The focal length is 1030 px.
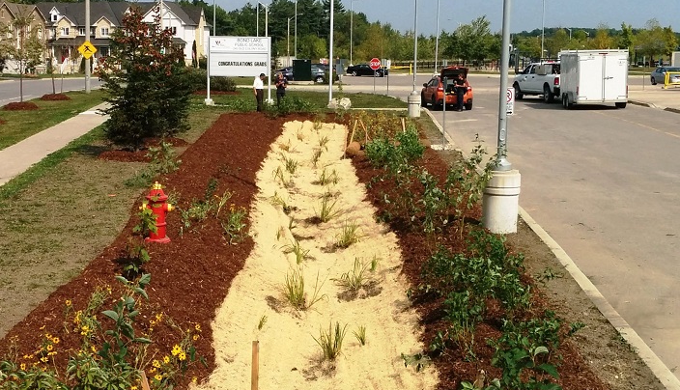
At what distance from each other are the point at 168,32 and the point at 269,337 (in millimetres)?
12508

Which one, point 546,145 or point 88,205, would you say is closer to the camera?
point 88,205

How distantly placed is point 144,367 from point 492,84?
6547 centimetres

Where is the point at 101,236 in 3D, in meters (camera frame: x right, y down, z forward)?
(-2.93, 0.52, 12.53)

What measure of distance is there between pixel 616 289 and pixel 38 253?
6498 mm

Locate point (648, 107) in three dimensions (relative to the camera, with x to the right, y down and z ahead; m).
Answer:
(12.88, -3.65, 44.13)

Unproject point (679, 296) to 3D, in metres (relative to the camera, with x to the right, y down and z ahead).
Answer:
(3.60, 1.09, 11.19)

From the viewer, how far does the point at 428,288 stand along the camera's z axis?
10781 mm

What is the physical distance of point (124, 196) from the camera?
15.7 m

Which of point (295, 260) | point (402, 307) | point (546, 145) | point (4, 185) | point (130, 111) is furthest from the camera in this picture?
point (546, 145)

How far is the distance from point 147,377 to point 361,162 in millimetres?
15786

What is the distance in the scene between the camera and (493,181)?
1360 cm

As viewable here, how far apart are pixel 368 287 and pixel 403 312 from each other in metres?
1.35

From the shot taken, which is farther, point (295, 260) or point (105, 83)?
point (105, 83)

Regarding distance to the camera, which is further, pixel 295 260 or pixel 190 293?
pixel 295 260

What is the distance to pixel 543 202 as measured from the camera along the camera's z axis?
1779 cm

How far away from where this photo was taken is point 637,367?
8.42 meters

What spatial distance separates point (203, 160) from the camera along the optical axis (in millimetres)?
18864

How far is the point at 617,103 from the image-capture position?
42322 millimetres

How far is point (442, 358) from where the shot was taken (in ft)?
29.3

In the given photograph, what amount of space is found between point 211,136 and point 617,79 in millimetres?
22948

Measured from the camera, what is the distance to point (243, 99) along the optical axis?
4046 cm

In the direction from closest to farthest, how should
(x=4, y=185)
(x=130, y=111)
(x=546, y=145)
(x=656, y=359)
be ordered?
(x=656, y=359) < (x=4, y=185) < (x=130, y=111) < (x=546, y=145)
